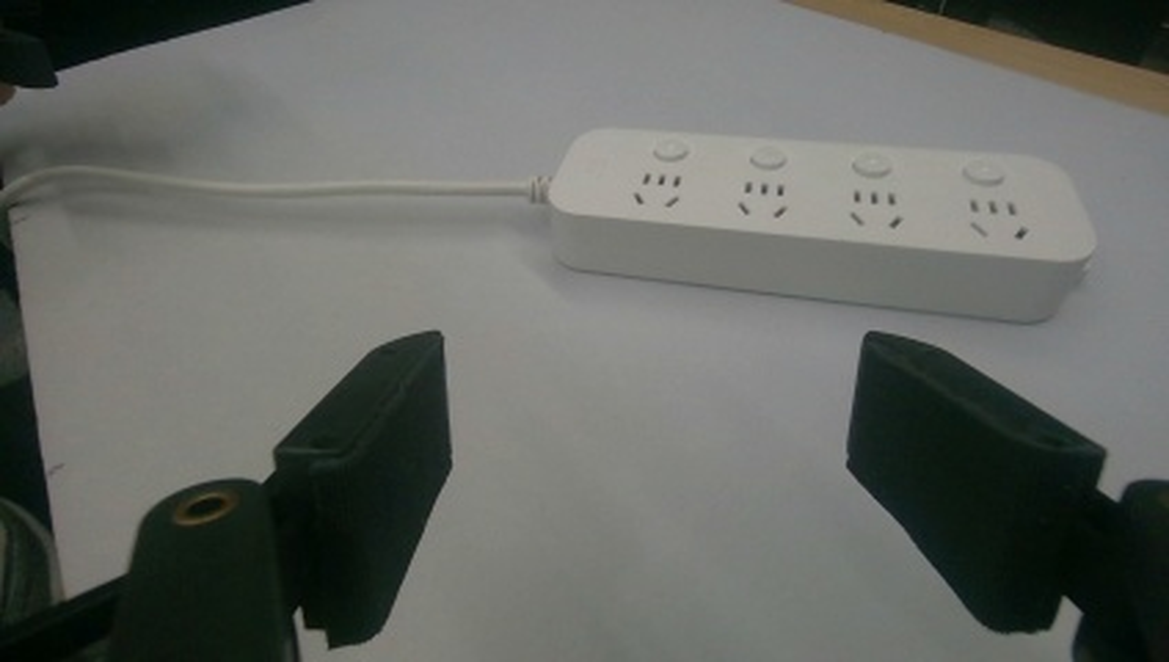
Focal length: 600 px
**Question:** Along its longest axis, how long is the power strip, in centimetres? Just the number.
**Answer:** 19.9

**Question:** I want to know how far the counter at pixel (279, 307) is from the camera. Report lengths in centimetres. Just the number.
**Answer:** 25.9

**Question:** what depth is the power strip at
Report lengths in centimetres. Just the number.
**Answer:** 22.3

